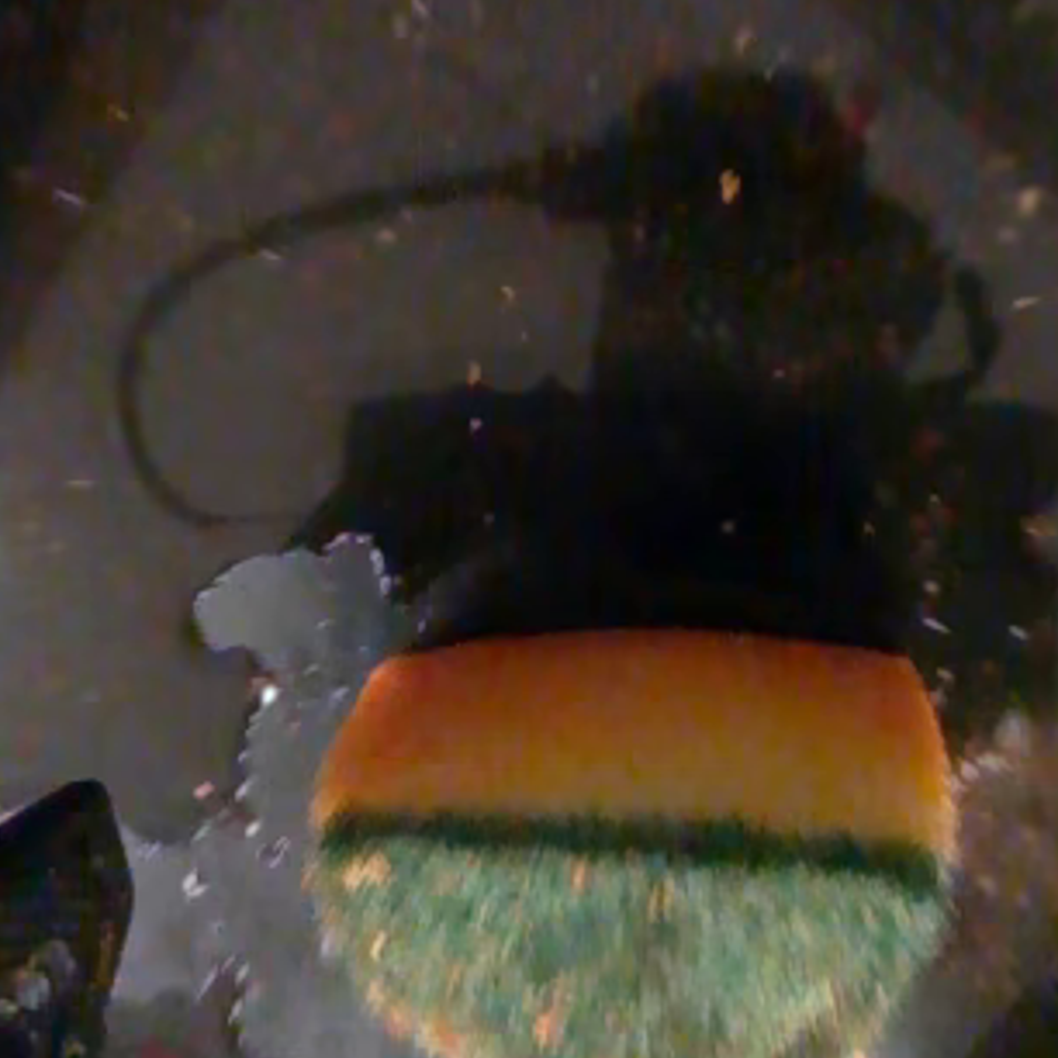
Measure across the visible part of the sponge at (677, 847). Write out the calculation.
True size: about 5.6 cm
Endpoints: (319, 847), (952, 847)
Size in the image = 952 - 319 = 633 px
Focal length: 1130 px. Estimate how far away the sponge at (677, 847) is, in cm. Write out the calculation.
Depth = focal length * true size / size in the image = 1130 * 5.6 / 633 = 10.0 cm
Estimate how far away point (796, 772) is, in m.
0.097
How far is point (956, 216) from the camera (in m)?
0.105
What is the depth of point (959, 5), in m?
0.101
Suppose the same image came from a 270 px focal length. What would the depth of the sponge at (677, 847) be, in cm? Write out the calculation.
Depth = focal length * true size / size in the image = 270 * 5.6 / 633 = 2.4 cm
